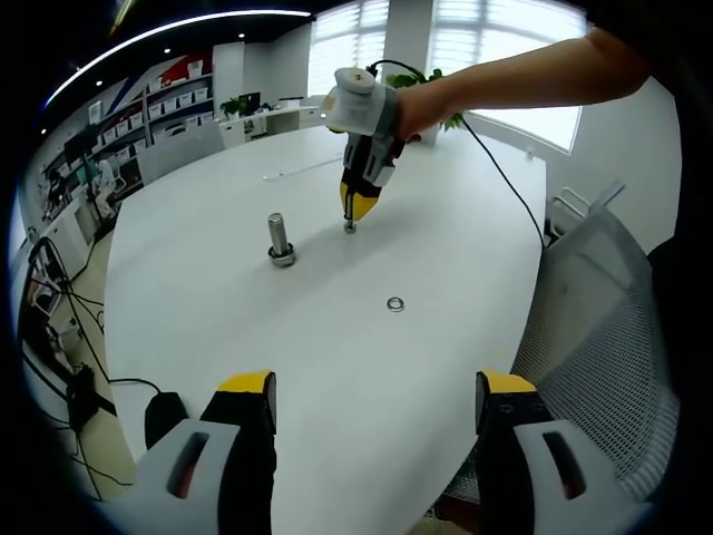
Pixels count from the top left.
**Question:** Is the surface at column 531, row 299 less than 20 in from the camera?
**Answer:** Yes

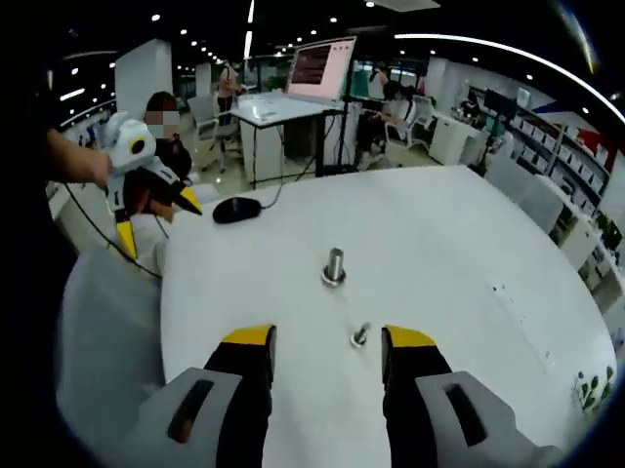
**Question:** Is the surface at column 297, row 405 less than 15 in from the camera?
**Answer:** Yes

